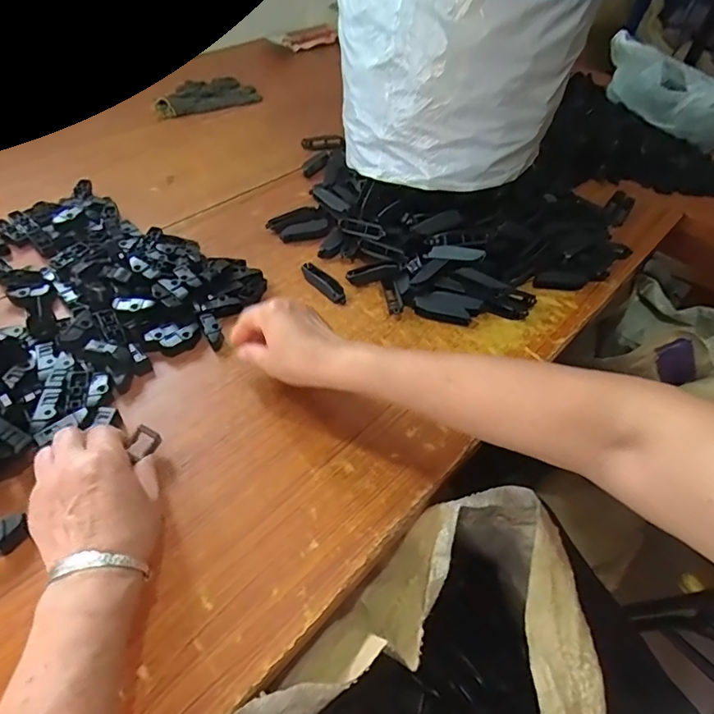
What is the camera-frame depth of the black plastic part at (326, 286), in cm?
61.2
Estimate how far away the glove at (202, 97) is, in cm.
91.9
